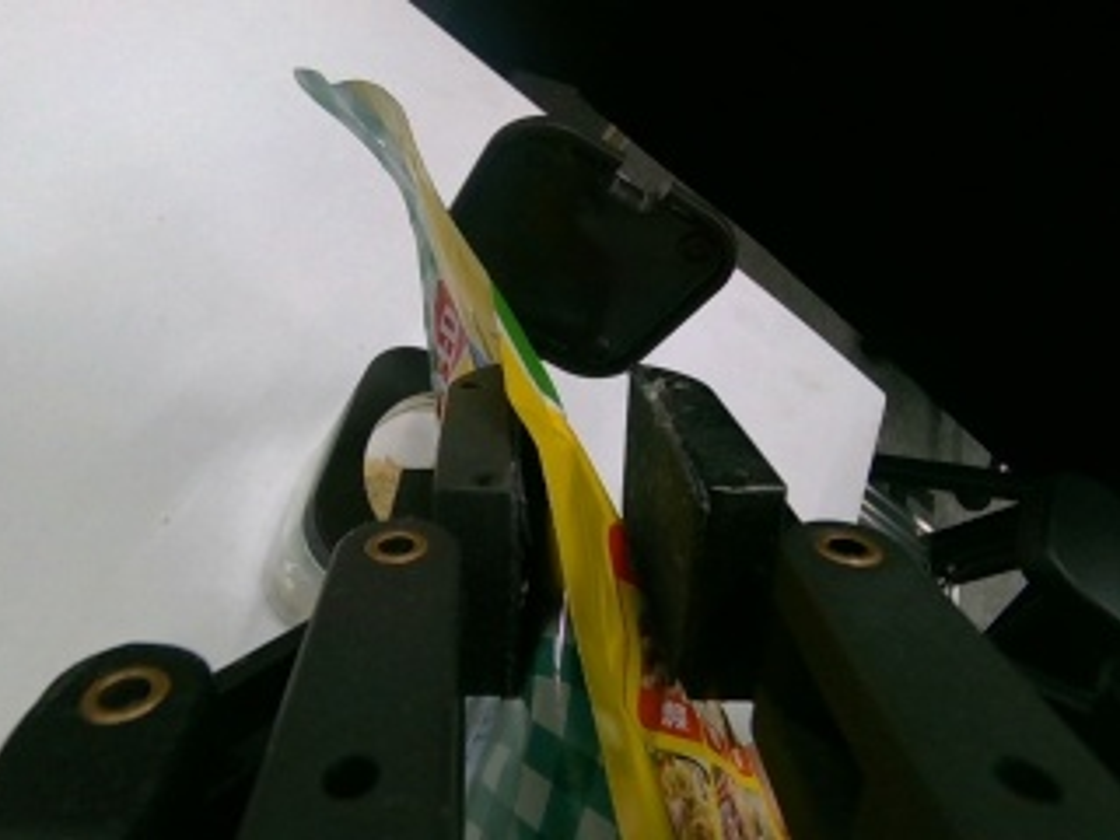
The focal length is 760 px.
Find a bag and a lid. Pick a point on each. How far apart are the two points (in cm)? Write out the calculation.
Bag: pixel (596, 579), depth ≈ 9.1 cm
Lid: pixel (589, 246), depth ≈ 20.5 cm
Difference in the image plane ≈ 6.7 cm
Depth difference = 20.5 − 9.1 = 11.4 cm
Total distance = √(difference in the image plane² + depth difference²) = √(6.7² + 11.4²) = 13.2 cm
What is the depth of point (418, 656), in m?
0.060
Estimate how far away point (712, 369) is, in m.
0.409
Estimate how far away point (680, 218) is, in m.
0.193
